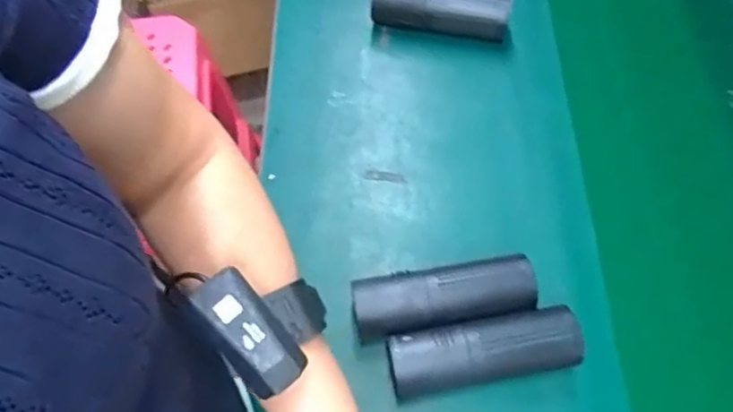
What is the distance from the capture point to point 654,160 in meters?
0.740

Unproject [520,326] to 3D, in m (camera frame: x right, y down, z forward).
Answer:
(0.132, 0.104, 0.511)

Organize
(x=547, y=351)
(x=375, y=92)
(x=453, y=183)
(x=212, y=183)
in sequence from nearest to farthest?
(x=212, y=183)
(x=547, y=351)
(x=453, y=183)
(x=375, y=92)

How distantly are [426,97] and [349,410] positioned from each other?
16.54 inches

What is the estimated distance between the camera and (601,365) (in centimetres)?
52.9

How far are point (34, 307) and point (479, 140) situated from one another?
21.19 inches

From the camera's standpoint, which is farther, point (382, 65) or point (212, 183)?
point (382, 65)

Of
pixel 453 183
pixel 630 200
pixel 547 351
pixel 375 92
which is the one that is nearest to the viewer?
pixel 547 351

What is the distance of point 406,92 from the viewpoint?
69.3cm

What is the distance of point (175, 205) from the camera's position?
0.337 m

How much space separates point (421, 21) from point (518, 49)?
4.77 inches

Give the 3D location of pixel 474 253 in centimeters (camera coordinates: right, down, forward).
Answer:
(10.7, 4.7, 59.0)

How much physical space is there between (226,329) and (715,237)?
64.4 centimetres

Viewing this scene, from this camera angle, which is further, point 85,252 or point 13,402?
point 85,252

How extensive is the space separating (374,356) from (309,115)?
294mm

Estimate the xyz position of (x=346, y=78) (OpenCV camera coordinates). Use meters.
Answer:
(-0.024, -0.153, 0.714)

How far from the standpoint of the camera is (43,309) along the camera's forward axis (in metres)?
0.180

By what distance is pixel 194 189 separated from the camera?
342 millimetres

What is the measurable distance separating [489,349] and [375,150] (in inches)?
10.16

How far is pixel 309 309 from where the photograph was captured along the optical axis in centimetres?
36.7

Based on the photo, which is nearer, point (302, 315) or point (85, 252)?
point (85, 252)

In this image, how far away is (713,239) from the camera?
0.722 metres

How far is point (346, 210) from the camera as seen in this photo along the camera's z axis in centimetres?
62.2
